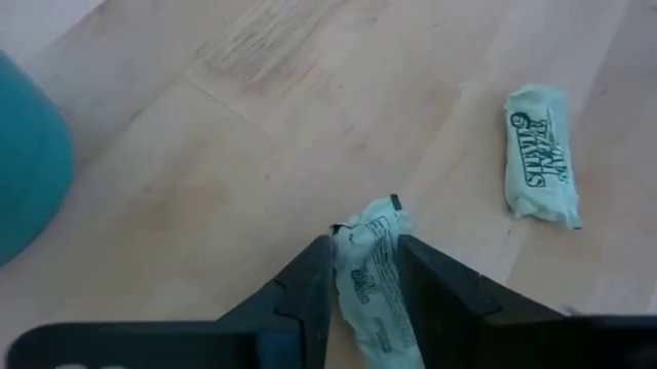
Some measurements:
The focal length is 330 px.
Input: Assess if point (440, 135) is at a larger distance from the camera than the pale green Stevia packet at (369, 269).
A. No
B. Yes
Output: B
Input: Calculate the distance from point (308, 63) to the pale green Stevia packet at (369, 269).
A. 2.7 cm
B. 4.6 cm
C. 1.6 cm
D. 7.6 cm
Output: D
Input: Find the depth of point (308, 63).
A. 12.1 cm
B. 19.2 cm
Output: A
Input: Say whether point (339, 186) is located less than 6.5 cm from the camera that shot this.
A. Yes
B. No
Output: B
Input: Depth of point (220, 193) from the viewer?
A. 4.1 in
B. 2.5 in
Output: A
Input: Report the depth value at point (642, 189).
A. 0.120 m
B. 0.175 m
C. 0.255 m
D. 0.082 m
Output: A
